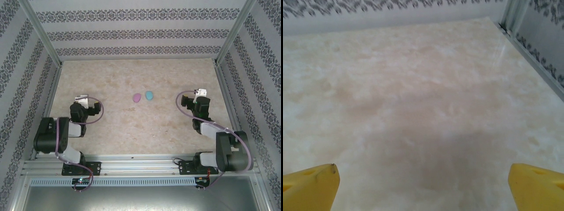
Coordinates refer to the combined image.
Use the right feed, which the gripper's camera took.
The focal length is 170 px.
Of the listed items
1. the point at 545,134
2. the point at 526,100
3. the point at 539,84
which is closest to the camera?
the point at 545,134

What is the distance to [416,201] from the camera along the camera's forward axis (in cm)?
17.5

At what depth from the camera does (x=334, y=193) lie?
0.089 meters

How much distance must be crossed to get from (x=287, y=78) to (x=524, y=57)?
44.3cm

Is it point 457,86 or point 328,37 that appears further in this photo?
point 328,37

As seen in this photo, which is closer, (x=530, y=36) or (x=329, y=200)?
(x=329, y=200)

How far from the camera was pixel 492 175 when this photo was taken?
189 millimetres

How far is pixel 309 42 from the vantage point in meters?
0.386

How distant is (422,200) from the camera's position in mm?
175

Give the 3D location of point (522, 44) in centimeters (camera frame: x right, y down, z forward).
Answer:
(25.1, -15.9, 43.5)

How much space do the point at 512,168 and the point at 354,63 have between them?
12.63 inches

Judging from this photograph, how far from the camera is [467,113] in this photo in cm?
24.6

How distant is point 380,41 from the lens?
0.381m

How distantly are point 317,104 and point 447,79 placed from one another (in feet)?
0.692

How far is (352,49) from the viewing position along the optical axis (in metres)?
0.363

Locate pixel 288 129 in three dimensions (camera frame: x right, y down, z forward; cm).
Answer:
(-18.7, 3.0, 23.5)

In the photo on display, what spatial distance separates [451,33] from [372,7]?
19.4 cm

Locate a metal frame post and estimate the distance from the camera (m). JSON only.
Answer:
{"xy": [513, 15], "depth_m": 0.432}
